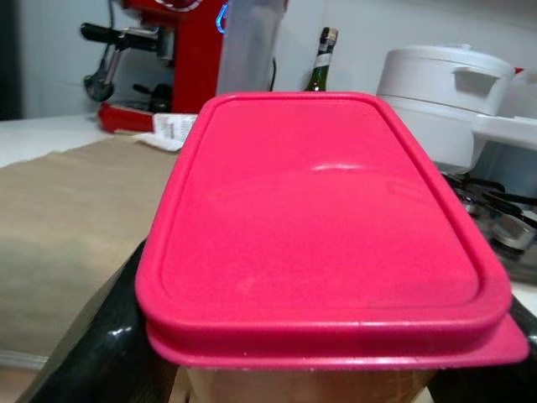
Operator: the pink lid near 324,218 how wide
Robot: Looks like 0.061 m.
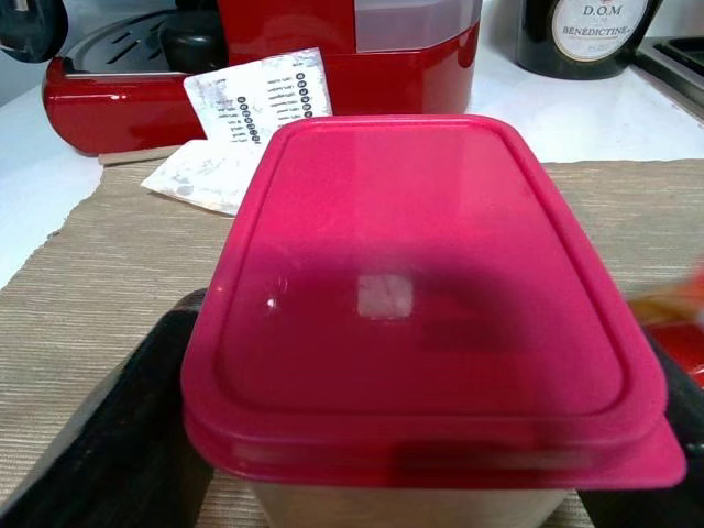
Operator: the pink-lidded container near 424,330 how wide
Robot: Looks like 0.061 m.
